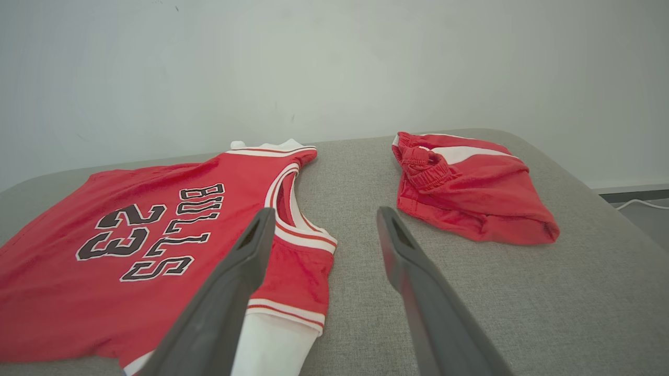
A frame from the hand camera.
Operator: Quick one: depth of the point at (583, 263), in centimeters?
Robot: approx. 22.3 cm
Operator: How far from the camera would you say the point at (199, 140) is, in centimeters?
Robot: approx. 62.6 cm
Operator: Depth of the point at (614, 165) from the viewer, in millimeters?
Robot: approx. 649 mm
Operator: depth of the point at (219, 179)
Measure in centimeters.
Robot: approx. 35.5 cm
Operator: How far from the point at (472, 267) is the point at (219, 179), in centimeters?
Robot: approx. 31.9 cm
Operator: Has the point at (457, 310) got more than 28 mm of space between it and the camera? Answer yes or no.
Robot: yes
